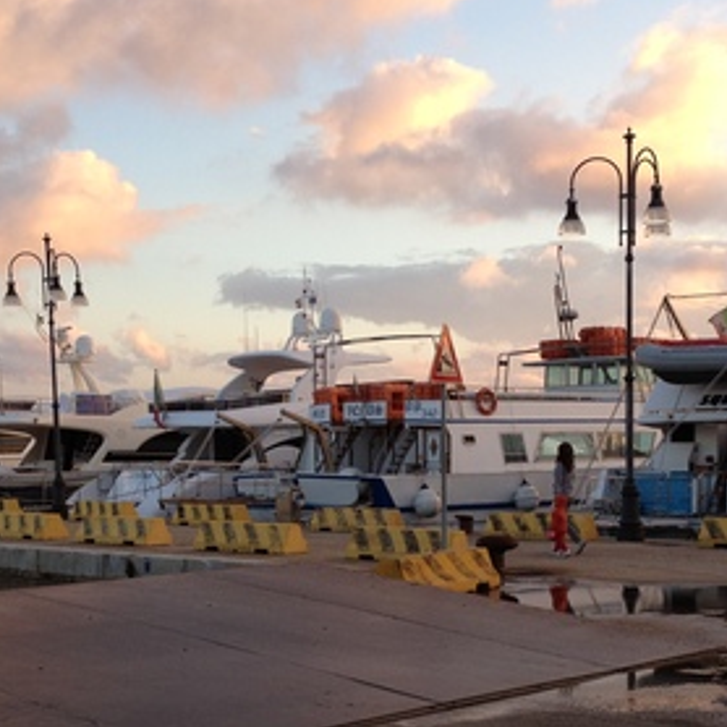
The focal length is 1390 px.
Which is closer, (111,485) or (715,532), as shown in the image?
(715,532)

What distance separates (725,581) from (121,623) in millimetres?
9581

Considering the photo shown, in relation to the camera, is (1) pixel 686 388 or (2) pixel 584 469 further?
(2) pixel 584 469

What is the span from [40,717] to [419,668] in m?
3.32

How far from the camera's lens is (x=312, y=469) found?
34.0 m

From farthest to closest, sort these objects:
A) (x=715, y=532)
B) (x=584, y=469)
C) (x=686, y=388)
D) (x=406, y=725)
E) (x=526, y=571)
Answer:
(x=584, y=469)
(x=686, y=388)
(x=715, y=532)
(x=526, y=571)
(x=406, y=725)

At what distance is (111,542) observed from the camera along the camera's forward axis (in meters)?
25.9

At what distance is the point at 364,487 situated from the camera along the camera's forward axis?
30834 mm

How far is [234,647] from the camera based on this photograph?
11.4m

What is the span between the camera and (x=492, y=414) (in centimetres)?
3367

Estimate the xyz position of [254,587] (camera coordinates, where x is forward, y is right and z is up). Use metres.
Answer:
(13.88, -1.09, -2.25)

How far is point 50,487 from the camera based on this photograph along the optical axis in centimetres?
4505

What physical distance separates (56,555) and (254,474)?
10151mm

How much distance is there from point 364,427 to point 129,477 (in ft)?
22.3

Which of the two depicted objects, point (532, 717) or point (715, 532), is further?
point (715, 532)

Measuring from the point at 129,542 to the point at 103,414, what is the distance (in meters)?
32.7

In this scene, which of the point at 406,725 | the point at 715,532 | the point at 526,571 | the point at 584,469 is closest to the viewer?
the point at 406,725

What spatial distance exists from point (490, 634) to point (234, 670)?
291cm

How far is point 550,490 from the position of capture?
108ft

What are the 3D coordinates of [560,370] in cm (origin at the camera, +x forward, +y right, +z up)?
(4301, 606, -22)

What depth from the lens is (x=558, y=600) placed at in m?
16.6

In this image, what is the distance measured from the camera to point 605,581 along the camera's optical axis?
1864 centimetres

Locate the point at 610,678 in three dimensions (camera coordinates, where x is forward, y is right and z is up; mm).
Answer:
(11364, 2047, -2604)
